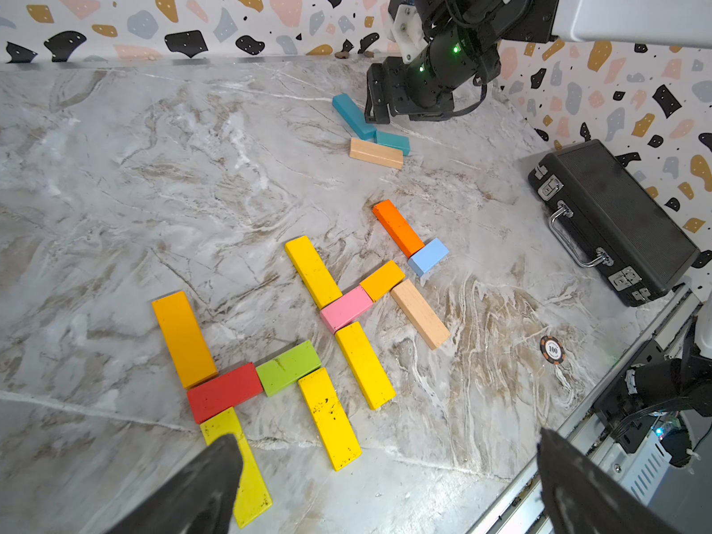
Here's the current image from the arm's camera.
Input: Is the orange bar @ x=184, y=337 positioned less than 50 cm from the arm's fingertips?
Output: yes
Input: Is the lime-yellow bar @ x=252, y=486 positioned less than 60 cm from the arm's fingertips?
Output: yes
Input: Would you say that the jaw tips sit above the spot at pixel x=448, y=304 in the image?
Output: no
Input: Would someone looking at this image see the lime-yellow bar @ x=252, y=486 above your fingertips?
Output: no
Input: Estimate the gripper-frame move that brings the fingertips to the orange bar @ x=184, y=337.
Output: 20.1 cm to the left, 9.4 cm down, 17.7 cm forward
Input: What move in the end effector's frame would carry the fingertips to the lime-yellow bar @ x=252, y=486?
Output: 11.8 cm to the left, 18.3 cm down, 9.5 cm forward
